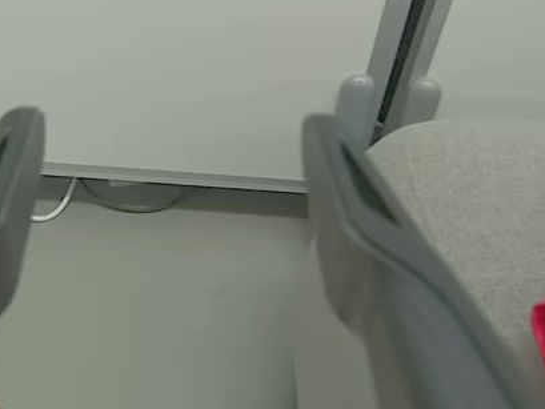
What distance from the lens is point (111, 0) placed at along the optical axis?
2.167ft

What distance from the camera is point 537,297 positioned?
0.363 meters

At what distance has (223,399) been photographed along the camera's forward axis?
0.693 meters

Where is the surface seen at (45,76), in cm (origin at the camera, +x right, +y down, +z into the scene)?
(-26.1, -14.5, 71.2)

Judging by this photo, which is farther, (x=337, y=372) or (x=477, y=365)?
(x=337, y=372)

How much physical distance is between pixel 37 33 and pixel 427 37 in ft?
1.432

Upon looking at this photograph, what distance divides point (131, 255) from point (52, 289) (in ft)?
0.351

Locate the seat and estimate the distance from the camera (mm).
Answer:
[504, 208], 419 mm

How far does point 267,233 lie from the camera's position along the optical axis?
0.890 metres

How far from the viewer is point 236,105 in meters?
0.768

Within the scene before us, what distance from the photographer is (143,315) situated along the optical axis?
75.2cm

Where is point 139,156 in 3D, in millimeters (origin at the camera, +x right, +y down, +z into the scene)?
(-167, -59, 802)

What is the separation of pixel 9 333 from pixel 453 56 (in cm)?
58.2

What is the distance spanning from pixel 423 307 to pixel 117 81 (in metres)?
0.696

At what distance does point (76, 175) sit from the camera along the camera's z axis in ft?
2.659

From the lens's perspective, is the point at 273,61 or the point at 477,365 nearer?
the point at 477,365

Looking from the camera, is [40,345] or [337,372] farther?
[40,345]

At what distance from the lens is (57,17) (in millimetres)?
667
